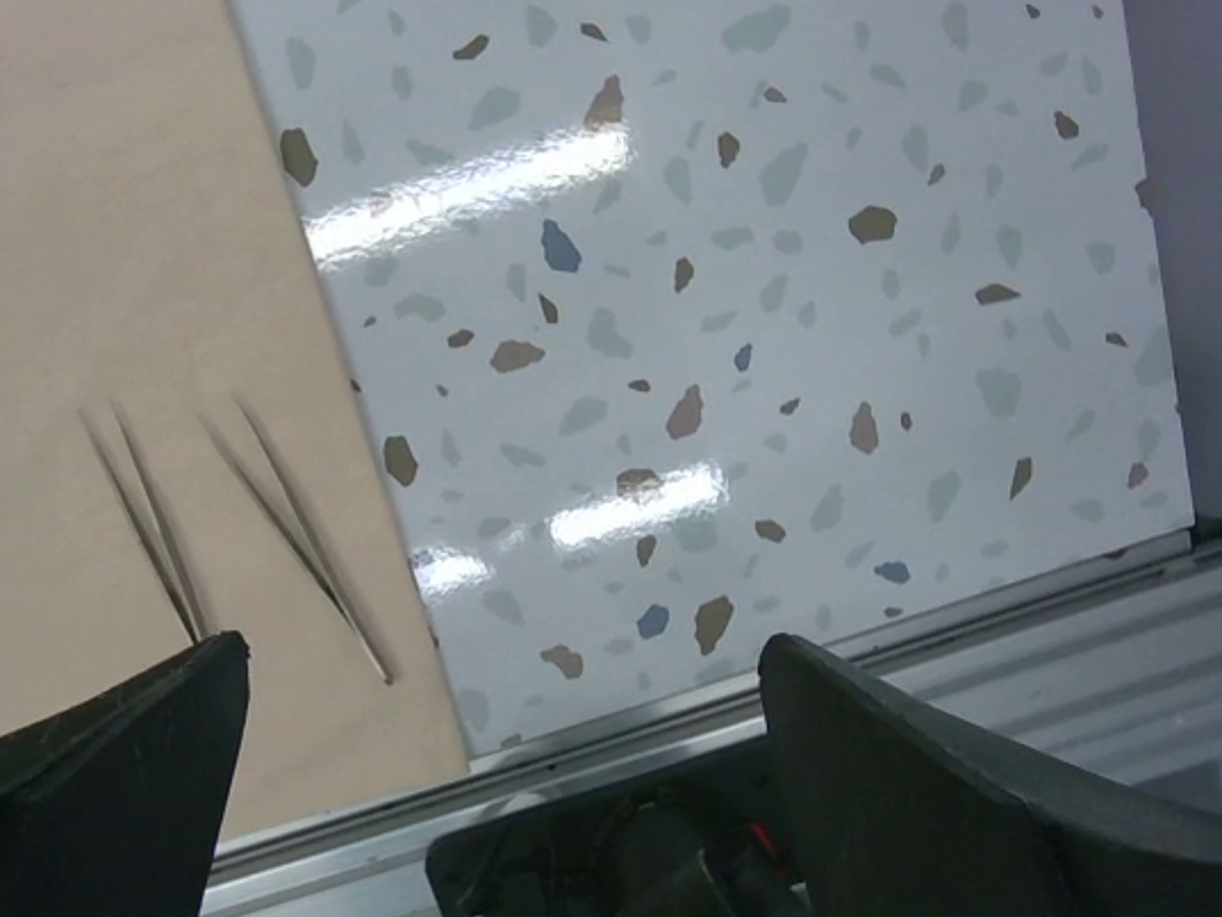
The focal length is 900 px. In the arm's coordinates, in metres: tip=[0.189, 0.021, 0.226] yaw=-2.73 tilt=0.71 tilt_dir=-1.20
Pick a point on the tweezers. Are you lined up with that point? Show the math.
Tweezers: at (308, 549)
Spot straight below the gripper: (491, 505)
Offset right in the picture ≈ -0.074 m
Offset up in the picture ≈ -0.017 m
Picture right, in the arm's axes = (cos(yaw), sin(yaw)) = (cos(-2.73), sin(-2.73)) = (-0.916, -0.400)
Picture up, in the arm's axes = (-sin(yaw), cos(yaw)) = (0.400, -0.916)
Move = offset right × picture right + offset up × picture up = -0.074 × (-0.916, -0.400) + (-0.017) × (0.400, -0.916) = (0.061, 0.045) m
Goal = tip + move = (0.189, 0.021) + (0.061, 0.045) = (0.250, 0.066) m
Distance to move = √(0.061² + 0.045²) = 0.076 m
Lined up (within 0.02 m)? 0.076 ≥ 0.02, so no
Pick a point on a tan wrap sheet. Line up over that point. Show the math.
Tan wrap sheet: at (30, 219)
Spot straight below the gripper: (491, 505)
Offset right in the picture ≈ -0.170 m
Offset up in the picture ≈ 0.109 m
Picture right, in the arm's axes = (cos(yaw), sin(yaw)) = (cos(-2.73), sin(-2.73)) = (-0.916, -0.400)
Picture up, in the arm's axes = (-sin(yaw), cos(yaw)) = (0.400, -0.916)
Move = offset right × picture right + offset up × picture up = -0.170 × (-0.916, -0.400) + 0.109 × (0.400, -0.916) = (0.199, -0.032) m
Goal = tip + move = (0.189, 0.021) + (0.199, -0.032) = (0.388, -0.011) m
Distance to move = √(0.199² + (-0.032)²) = 0.202 m
Lined up already (within 0.02 m)? 0.202 ≥ 0.02, so no
